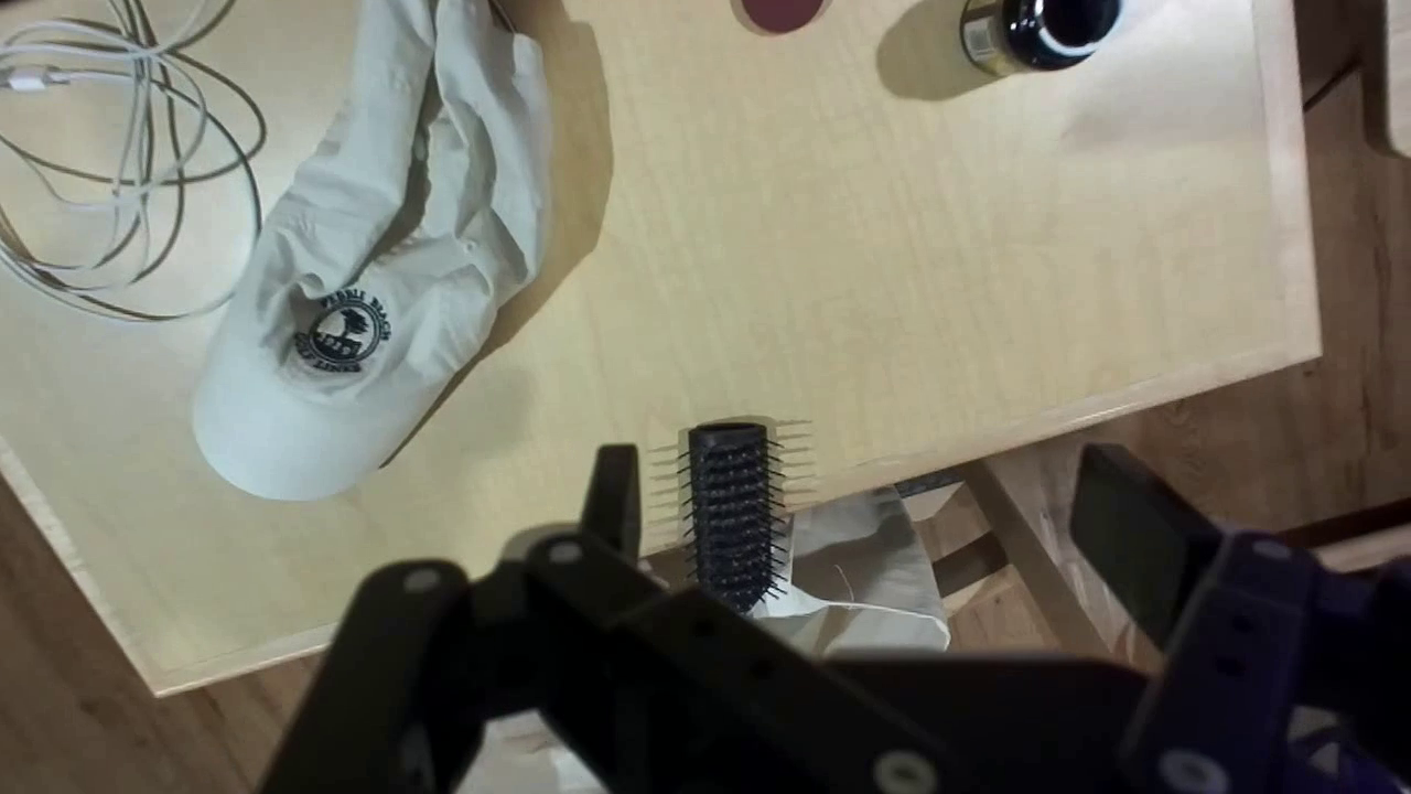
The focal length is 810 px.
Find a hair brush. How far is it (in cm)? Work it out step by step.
Pixel: (732, 503)
Opposite edges: (687, 523), (775, 512)
Apparent span = √((775 - 687)² + (523 - 512)²) = 89 px
Physical span ≈ 5.2 cm
Distance = focal length × physical span / apparent span = 810 × 5.2 / 89 = 47.3 cm
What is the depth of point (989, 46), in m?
0.365
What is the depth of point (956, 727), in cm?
8.5
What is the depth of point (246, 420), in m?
0.417
